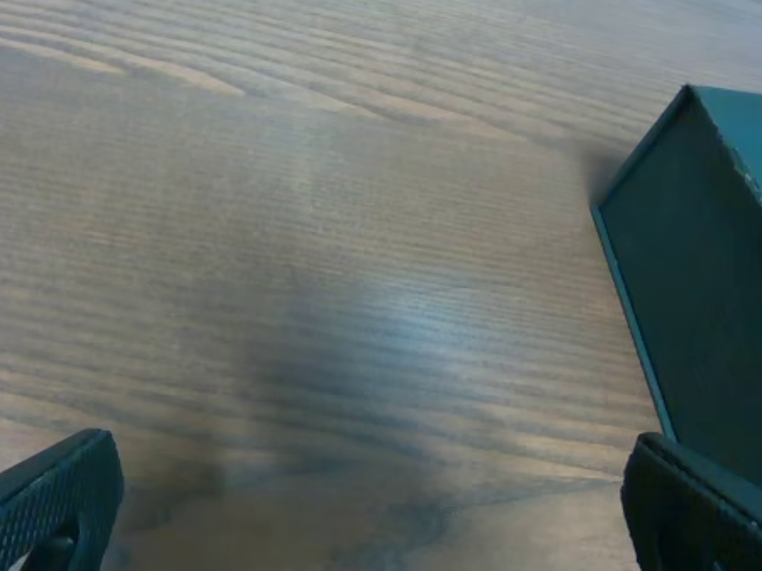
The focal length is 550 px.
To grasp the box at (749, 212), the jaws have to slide right.
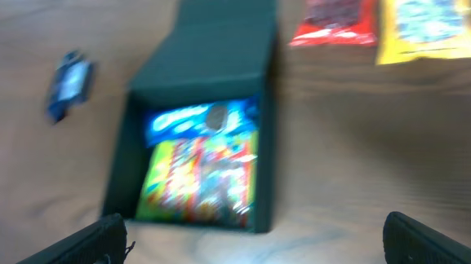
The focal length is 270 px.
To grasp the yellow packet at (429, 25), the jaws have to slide right.
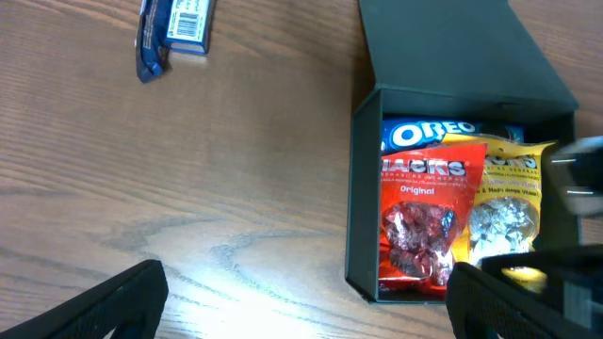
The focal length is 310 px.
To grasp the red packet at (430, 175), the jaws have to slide right.
